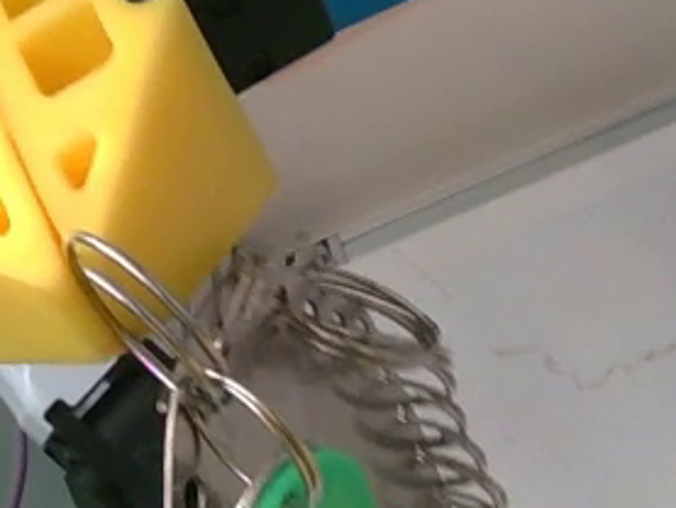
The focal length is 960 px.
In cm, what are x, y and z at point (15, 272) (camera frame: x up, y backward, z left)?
(-0.2, -10.0, 3.4)

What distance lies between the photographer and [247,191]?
4.92 inches

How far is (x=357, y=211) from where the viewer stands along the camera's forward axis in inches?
32.81

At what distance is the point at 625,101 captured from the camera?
2.716 ft

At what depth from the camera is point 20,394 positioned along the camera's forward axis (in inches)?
18.05

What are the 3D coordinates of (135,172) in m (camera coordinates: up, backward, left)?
(0.009, -0.104, 0.022)

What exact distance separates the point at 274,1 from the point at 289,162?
61.8 cm

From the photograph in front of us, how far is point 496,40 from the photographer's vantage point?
0.769 metres

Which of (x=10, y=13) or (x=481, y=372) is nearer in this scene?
(x=10, y=13)

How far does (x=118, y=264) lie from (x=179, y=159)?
0.017m

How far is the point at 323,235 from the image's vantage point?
832 mm

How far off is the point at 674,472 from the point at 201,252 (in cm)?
44.1

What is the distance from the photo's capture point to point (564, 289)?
62.7 centimetres

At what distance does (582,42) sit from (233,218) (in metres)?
0.717

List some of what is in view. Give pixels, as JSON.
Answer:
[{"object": "silvery wire keyring", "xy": [362, 313]}]

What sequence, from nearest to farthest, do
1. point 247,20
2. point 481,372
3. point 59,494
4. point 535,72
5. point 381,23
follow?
point 247,20
point 481,372
point 59,494
point 381,23
point 535,72

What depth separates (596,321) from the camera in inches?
23.51
